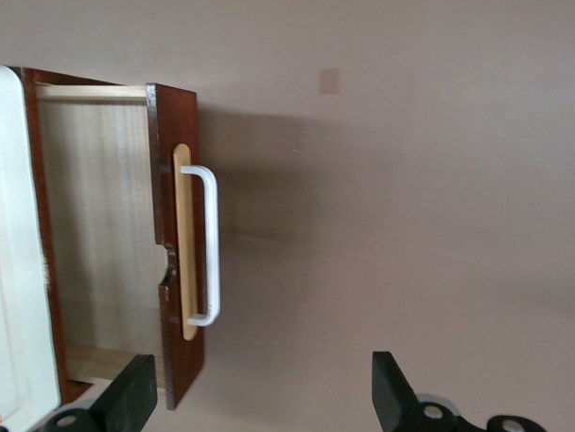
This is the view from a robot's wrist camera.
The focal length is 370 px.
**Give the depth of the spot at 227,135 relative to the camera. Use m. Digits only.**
0.486

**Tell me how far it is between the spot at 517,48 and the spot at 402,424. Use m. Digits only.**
0.424

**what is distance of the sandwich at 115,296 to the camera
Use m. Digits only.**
Sandwich not visible

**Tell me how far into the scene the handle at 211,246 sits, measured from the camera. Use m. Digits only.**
0.367

